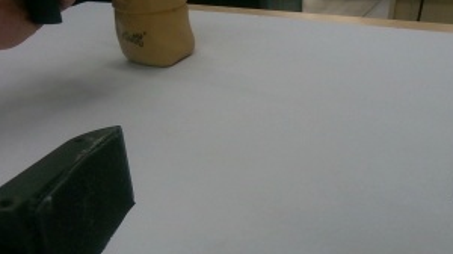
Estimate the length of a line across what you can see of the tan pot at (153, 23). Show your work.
Actual span: about 7.8 cm
Edges: (116, 32), (187, 17)
Span in the image = sqrt((187 - 116)^2 + (32 - 17)^2) = 73 px
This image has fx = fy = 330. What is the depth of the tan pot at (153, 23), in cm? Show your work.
Distance = focal length * actual span / span in the image = 330 * 7.8 / 73 = 35.3 cm
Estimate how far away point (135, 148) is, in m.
0.245
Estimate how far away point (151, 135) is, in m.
0.258
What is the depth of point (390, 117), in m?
0.254
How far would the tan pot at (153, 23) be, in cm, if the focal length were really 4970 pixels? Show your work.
Distance = focal length * actual span / span in the image = 4970 * 7.8 / 73 = 531.0 cm
